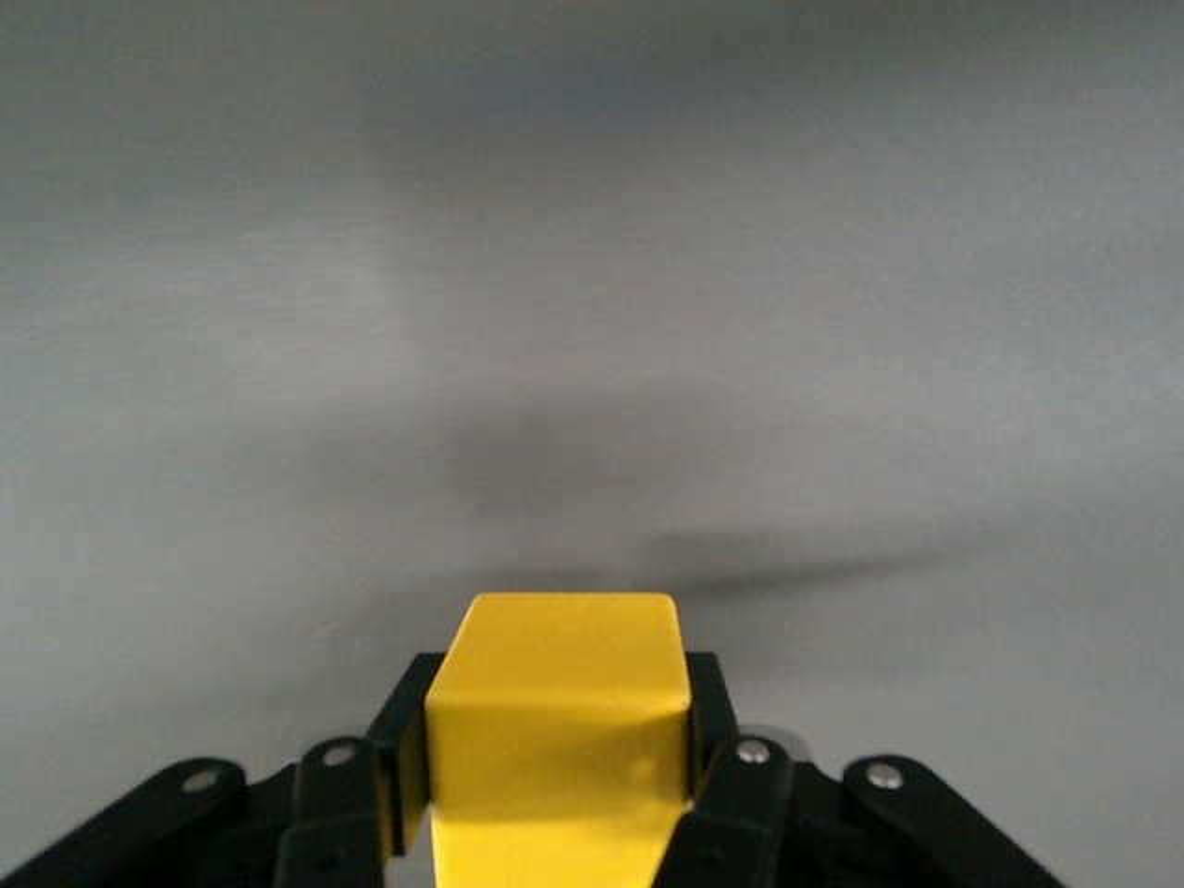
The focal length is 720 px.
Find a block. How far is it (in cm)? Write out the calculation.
Location: (555, 715)
Endpoints: (428, 740), (687, 740)
Apparent size = 687 − 428 = 259 px
True size ≈ 4.7 cm
Depth = focal length × true size / apparent size = 720 × 4.7 / 259 = 13.1 cm
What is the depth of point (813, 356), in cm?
21.0
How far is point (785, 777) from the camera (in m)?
0.108
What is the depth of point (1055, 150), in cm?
19.3
